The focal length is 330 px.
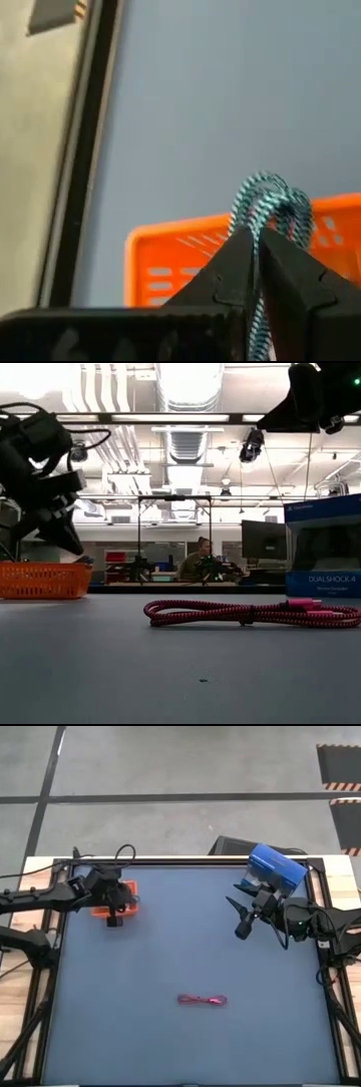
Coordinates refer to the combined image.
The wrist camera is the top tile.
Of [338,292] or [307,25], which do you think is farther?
[307,25]

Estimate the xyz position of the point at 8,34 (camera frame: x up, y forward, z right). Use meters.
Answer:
(1.111, 2.678, -1.293)

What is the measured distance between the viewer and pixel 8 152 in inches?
90.07

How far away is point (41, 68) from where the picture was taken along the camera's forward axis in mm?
2324

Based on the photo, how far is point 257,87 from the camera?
7.77 inches

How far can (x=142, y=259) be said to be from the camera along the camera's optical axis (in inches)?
5.97

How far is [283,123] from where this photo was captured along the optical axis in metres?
0.183

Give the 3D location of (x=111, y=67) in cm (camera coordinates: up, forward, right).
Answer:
(9.0, 27.2, -5.4)

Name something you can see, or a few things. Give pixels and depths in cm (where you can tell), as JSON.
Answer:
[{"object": "orange tray", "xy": [154, 263], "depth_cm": 15.6}, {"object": "teal cable", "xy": [273, 202]}]

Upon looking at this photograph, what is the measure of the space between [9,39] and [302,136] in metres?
2.998

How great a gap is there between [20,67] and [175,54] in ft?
8.494

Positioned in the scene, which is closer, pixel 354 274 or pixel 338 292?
pixel 338 292

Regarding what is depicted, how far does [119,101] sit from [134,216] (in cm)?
9.2

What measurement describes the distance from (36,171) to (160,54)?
79.27 inches

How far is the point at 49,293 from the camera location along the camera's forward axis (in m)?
0.237

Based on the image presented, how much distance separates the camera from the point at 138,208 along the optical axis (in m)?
0.224

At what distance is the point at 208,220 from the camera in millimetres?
132

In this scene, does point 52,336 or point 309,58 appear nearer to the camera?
point 52,336
